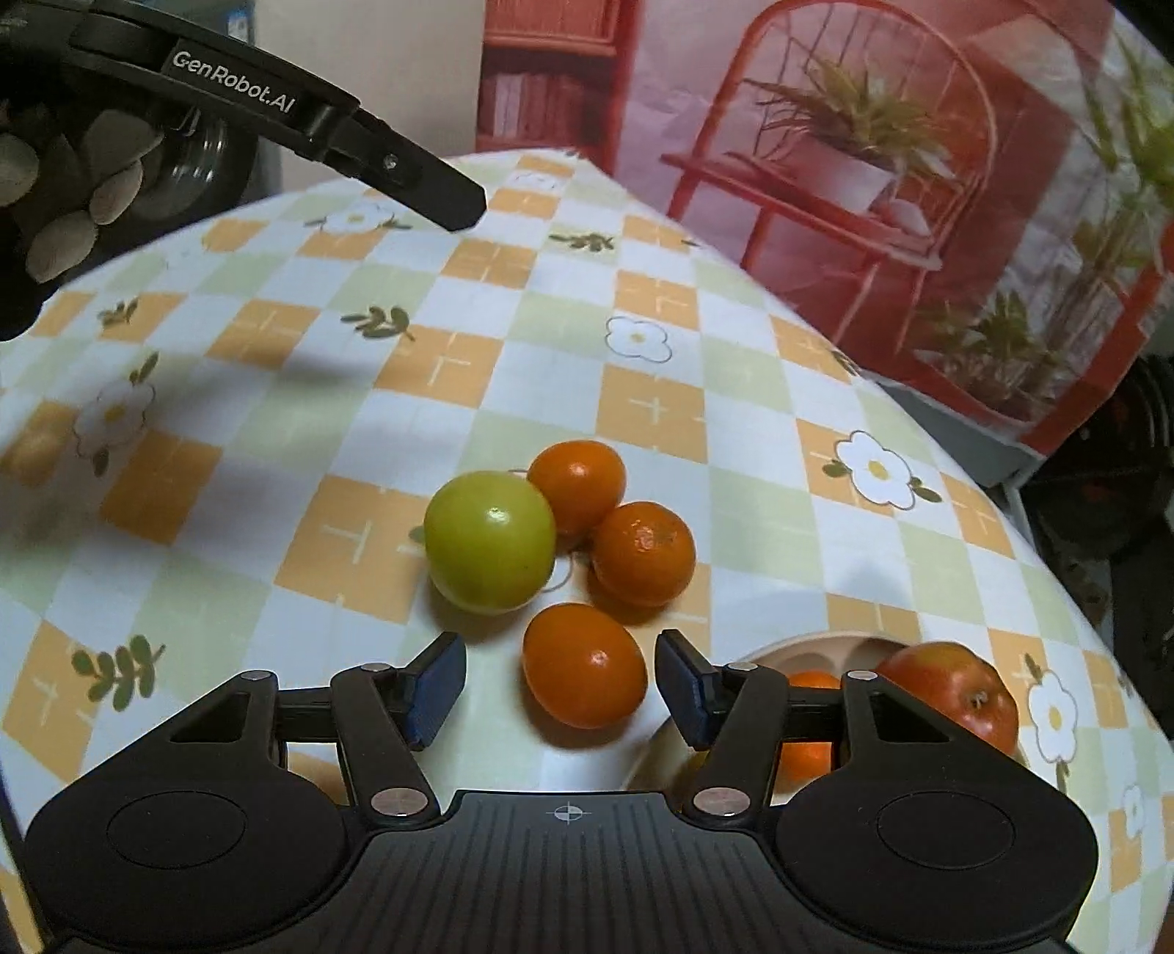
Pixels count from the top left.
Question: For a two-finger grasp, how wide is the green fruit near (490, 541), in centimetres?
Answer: 4.3 centimetres

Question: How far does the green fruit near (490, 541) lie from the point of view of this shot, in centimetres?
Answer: 16.4 centimetres

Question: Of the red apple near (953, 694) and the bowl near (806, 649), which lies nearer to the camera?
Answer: the red apple

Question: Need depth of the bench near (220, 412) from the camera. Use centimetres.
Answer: 23.0 centimetres

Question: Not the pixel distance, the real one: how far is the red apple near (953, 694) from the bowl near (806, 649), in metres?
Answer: 0.057 metres

